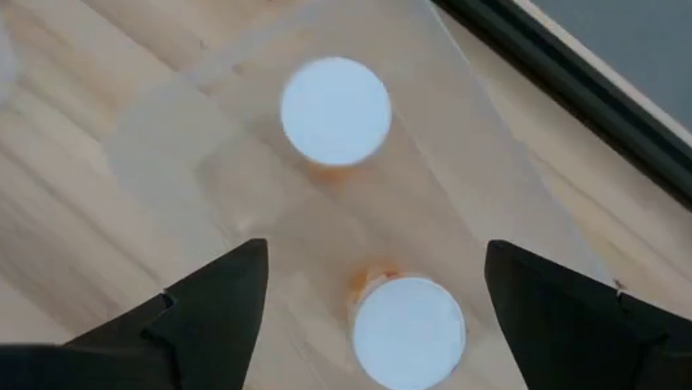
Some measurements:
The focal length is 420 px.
the point at (288, 313) z distance from camera (inches):
9
farther target (the point at (557, 147), the point at (418, 299)):
point at (557, 147)
the point at (303, 196) depth estimate (inches):
9
camera depth of the point at (600, 129) (inches):
10
depth reading for the point at (595, 87) (inches):
9
Euclidean distance the point at (418, 299) to the point at (595, 87) (inches):
7
the point at (218, 177) observed depth (inches):
9
spatial distance the point at (600, 129) to the point at (218, 177) (inches):
9
